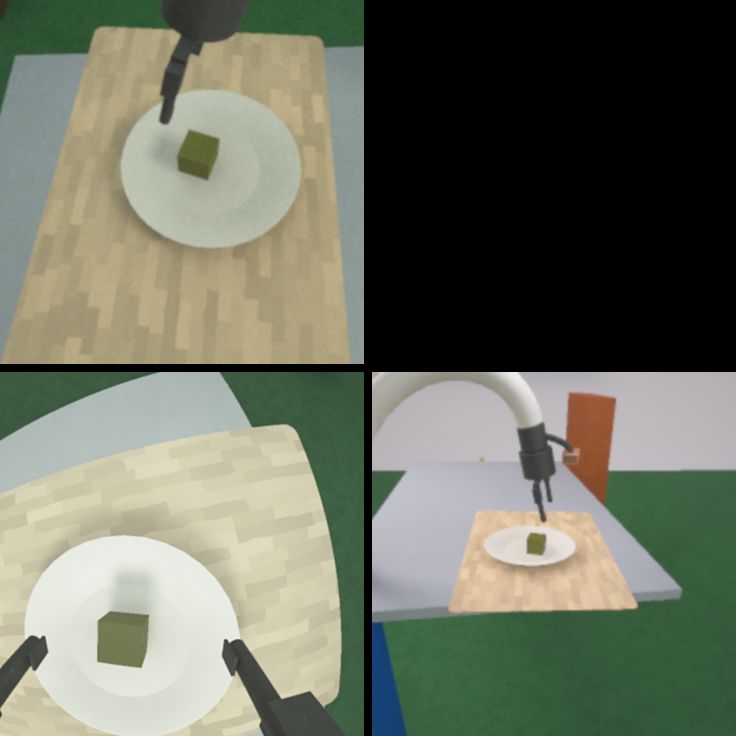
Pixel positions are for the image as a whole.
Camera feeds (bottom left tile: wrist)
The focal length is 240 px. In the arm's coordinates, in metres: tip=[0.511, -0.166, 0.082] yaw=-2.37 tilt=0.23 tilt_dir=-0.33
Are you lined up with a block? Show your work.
Block: pixel (122, 639)
Spot straight below the gripper: (153, 607)
Error right in the image ≈ -0.024 m
Error up in the image ≈ -0.024 m
Image right, in the arm's axes = (cos(yaw), sin(yaw)) = (cos(-2.37), sin(-2.37)) = (-0.717, -0.697)
Image up, in the arm's axes = (-sin(yaw), cos(yaw)) = (0.697, -0.717)
Move = error right × image right + error up × image up = -0.024 × (-0.717, -0.697) + (-0.024) × (0.697, -0.717) = (0.000, 0.034) m
New position = tip + move = (0.511, -0.166) + (0.000, 0.034) = (0.511, -0.132) m
Distance to move = √(0.000² + 0.034²) = 0.034 m
Lined up (within 0.02 m)? 0.034 ≥ 0.02, so no
